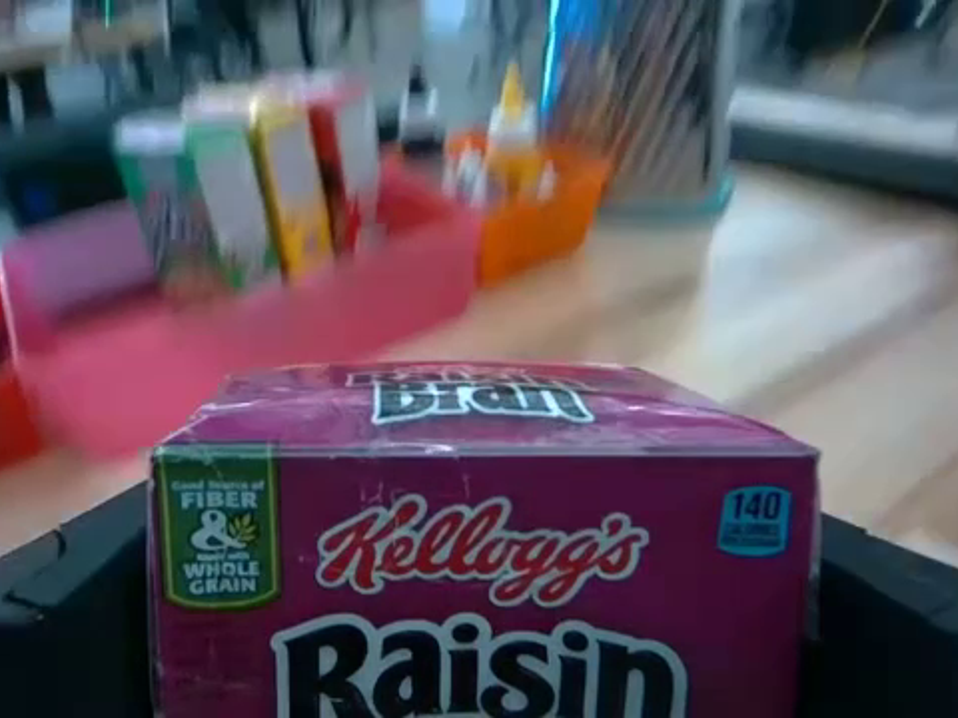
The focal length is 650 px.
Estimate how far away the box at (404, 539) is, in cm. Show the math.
True size: about 6.5 cm
Edge pixels: (148, 539), (819, 539)
Size in the image = 819 - 148 = 671 px
Distance from the camera = focal length * true size / size in the image = 650 * 6.5 / 671 = 6.3 cm
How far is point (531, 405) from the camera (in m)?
0.08
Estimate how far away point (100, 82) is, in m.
3.37
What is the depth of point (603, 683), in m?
0.06
